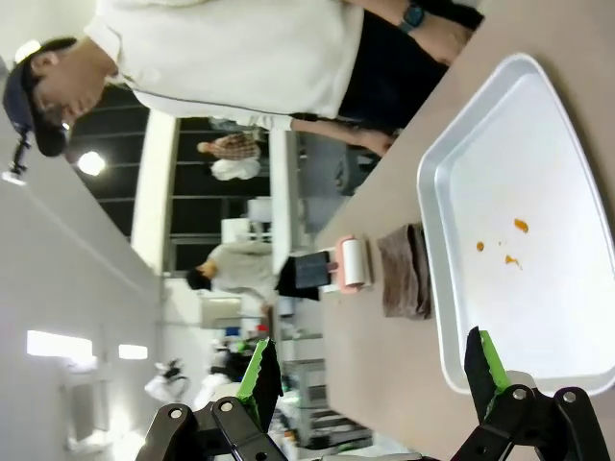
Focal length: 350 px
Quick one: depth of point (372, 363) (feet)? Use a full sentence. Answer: From the lens, point (372, 363) is about 2.5 feet away.
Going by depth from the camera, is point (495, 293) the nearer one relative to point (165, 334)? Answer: Yes.
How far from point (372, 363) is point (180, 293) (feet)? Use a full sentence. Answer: From point (180, 293) to point (372, 363) it is 18.7 feet.
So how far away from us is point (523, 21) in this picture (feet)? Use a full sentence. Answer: The depth of point (523, 21) is 0.9 feet.
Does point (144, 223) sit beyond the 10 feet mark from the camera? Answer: Yes.
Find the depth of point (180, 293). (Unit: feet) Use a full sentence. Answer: Point (180, 293) lies at roughly 19.4 feet from the camera.
